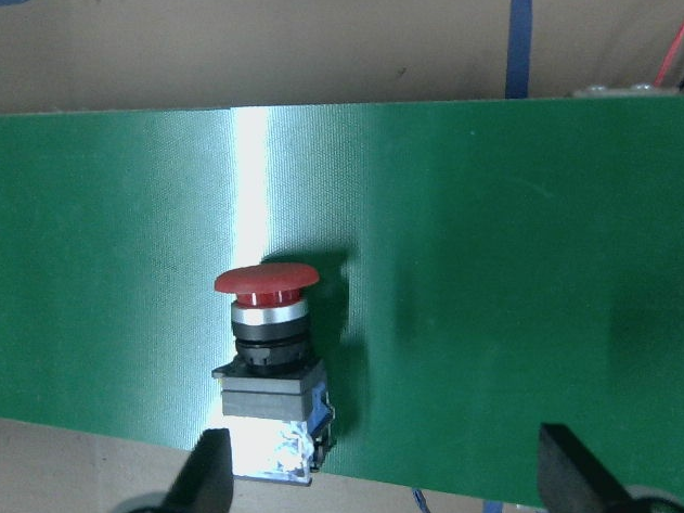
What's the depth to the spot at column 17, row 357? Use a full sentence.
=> Seen from the camera, the spot at column 17, row 357 lies at a depth of 0.256 metres.
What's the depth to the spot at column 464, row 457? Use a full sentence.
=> Seen from the camera, the spot at column 464, row 457 lies at a depth of 0.200 metres.
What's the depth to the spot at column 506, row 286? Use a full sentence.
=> Seen from the camera, the spot at column 506, row 286 lies at a depth of 0.188 metres.
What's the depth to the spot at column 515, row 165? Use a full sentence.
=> Seen from the camera, the spot at column 515, row 165 lies at a depth of 0.182 metres.
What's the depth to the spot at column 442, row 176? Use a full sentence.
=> Seen from the camera, the spot at column 442, row 176 lies at a depth of 0.189 metres.
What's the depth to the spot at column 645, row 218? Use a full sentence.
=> Seen from the camera, the spot at column 645, row 218 lies at a depth of 0.172 metres.
